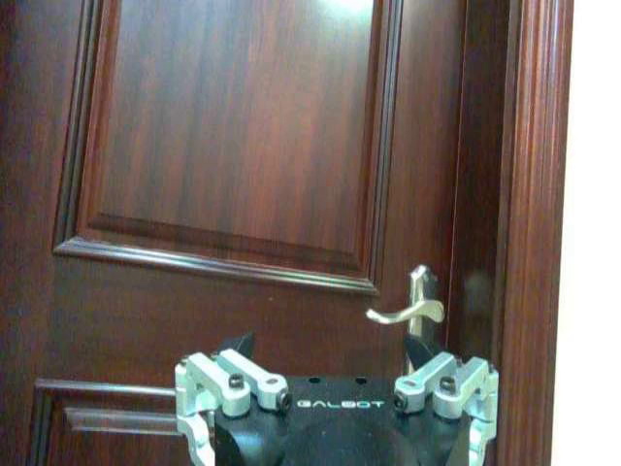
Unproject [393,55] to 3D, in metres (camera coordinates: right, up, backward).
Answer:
(0.126, 0.209, -0.478)

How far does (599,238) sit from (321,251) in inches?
14.48

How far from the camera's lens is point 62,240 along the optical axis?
38.7 cm

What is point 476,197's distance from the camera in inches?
17.12

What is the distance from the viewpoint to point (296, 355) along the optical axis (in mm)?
430

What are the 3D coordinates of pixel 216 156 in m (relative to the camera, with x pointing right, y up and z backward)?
(-0.127, 0.083, -0.428)

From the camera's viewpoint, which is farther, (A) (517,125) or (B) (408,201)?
(B) (408,201)

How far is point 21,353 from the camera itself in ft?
1.226

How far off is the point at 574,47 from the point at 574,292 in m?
0.247

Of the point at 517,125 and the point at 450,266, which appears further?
the point at 450,266

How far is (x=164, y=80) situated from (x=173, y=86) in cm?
1.3

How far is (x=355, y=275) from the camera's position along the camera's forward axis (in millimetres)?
452

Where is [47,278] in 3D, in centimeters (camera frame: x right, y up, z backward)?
(-31.8, -3.6, -38.2)

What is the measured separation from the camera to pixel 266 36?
0.447 meters

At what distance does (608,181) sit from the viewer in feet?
1.366

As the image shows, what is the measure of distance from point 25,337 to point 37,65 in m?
0.248

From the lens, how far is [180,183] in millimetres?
418

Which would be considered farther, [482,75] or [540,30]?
[482,75]

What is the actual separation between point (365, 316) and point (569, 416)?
268mm

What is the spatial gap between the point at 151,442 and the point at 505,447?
0.426 meters

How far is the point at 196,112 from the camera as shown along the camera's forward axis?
0.426m
